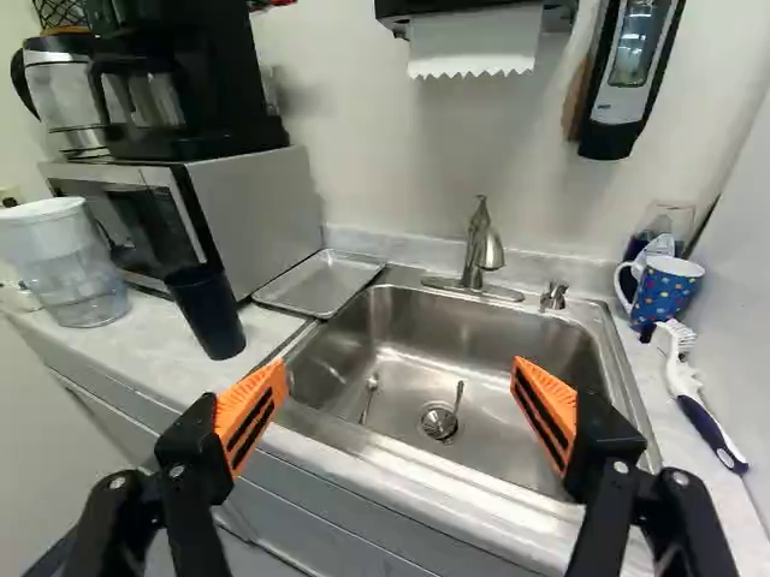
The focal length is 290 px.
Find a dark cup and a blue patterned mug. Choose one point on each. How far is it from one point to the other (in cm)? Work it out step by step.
Dark cup: at (206, 313), depth ≈ 47.7 cm
Blue patterned mug: at (665, 291), depth ≈ 52.0 cm
Offset in the image plane ≈ 81.7 cm
Depth offset = 52.0 - 47.7 = 4.3 cm
Straight-line distance = √(offset in the image plane² + depth offset²) = √(81.7² + 4.3²) = 81.8 cm
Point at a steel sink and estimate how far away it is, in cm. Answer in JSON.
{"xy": [451, 337], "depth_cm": 76.2}
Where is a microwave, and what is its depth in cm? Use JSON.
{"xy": [200, 204], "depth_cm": 53.2}
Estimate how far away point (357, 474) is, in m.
0.368
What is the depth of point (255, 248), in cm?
67.5
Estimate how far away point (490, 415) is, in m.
0.674
